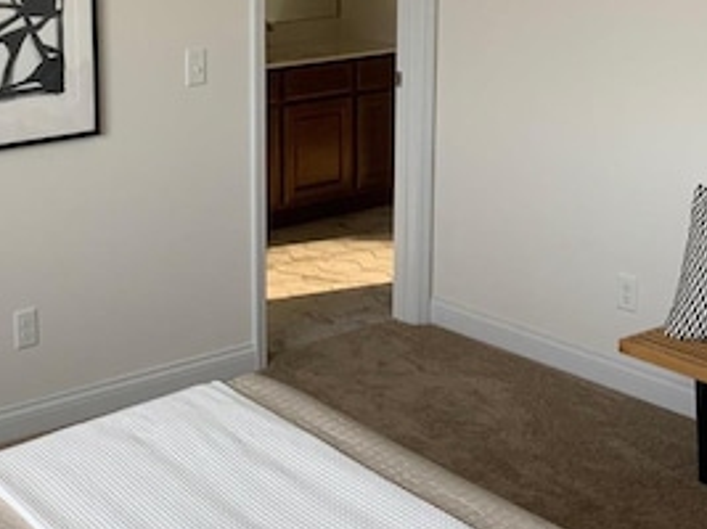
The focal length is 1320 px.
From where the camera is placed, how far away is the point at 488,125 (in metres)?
4.72

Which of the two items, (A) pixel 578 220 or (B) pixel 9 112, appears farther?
(A) pixel 578 220

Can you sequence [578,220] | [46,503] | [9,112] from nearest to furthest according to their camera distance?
[46,503], [9,112], [578,220]

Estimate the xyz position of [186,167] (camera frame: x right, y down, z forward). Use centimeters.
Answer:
(-54, -31, 423)

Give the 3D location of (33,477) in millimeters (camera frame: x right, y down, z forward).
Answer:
(-575, 382, 2376)

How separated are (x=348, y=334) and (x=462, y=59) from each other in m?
1.09

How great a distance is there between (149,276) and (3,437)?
0.68 metres

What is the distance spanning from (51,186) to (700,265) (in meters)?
1.87

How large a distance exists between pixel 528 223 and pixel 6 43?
1944mm

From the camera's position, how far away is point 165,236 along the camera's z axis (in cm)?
424

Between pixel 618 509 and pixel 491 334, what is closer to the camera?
pixel 618 509

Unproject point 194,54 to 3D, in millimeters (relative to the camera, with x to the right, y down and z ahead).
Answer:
(-501, -666, 4142)

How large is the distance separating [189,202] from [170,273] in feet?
0.79

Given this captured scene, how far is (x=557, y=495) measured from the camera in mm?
3838

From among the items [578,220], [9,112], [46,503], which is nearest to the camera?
[46,503]

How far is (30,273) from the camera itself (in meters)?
3.92

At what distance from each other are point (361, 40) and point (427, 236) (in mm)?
2027

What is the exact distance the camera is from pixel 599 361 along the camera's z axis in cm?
458

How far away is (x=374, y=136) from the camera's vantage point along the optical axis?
6.47 meters

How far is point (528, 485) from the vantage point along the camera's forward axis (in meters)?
3.89

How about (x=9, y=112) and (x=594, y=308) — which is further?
(x=594, y=308)

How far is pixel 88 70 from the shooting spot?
12.7ft

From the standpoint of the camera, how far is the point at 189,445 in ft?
8.23
